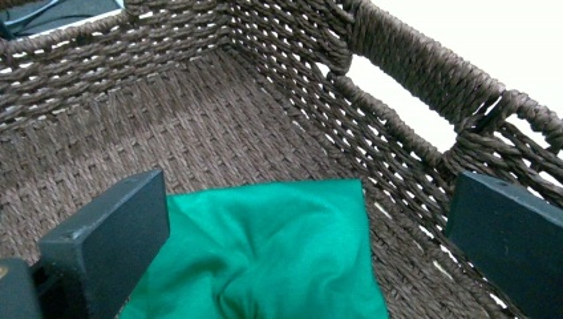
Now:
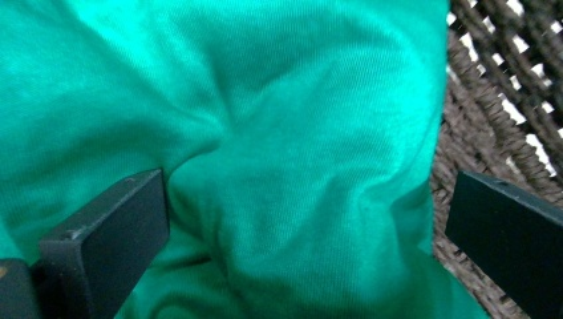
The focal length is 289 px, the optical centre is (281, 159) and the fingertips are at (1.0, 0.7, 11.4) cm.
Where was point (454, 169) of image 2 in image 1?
[399, 274]
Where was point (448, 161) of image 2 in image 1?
[392, 268]
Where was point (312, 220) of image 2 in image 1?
[304, 302]
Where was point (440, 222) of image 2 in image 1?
[396, 313]
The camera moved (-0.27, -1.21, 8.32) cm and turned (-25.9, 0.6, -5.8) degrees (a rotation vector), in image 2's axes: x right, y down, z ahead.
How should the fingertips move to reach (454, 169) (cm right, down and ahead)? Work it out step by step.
In image 1: (399, 274)
Lens distortion: small
With the camera's turn undone = (399, 274) rotated by (25.9, -0.6, 5.8) degrees = (382, 148)
Disparity in x = 382 - 454 = -72 px
Pixels from centre = 382 - 281 = 101 px
Depth = (focal length × move right - pixels from centre × move ahead) / disparity = (289 × (-0.27) - 101 × 8.32) / (-72) = (-78.03 - 840.32) / (-72) = -918.35 / (-72) = 12.8 cm
Right of the camera = (x - centre x) × depth / focal length = (454 - 281) × 12.8 / 289 = 7.7 cm
Down from the camera = (y - centre y) × depth / focal length = (169 - 159) × 12.8 / 289 = 0.4 cm
From the fingertips = (right, down, depth) - fingertips = (7.7, 0.4, 12.8) - (1.0, 0.7, 11.4) = (6.7, -0.3, 1.4) cm
Between the fingers? no
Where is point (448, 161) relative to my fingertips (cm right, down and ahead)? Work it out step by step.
In image 1: (392, 268)
Lens distortion: small
With the camera's turn undone = (392, 268) rotated by (25.9, -0.6, 5.8) degrees = (377, 142)
Disparity in x = 377 - 448 = -71 px
Pixels from centre = 377 - 281 = 96 px
Depth = (focal length × move right - pixels from centre × move ahead) / disparity = (289 × (-0.27) - 96 × 8.32) / (-71) = (-78.03 - 798.72) / (-71) = -876.75 / (-71) = 12.3 cm
Right of the camera = (x - centre x) × depth / focal length = (448 - 281) × 12.3 / 289 = 7.1 cm
Down from the camera = (y - centre y) × depth / focal length = (161 - 159) × 12.3 / 289 = 0.1 cm
From the fingertips = (right, down, depth) - fingertips = (7.1, 0.1, 12.3) - (1.0, 0.7, 11.4) = (6.1, -0.6, 0.9) cm
Between the fingers? no
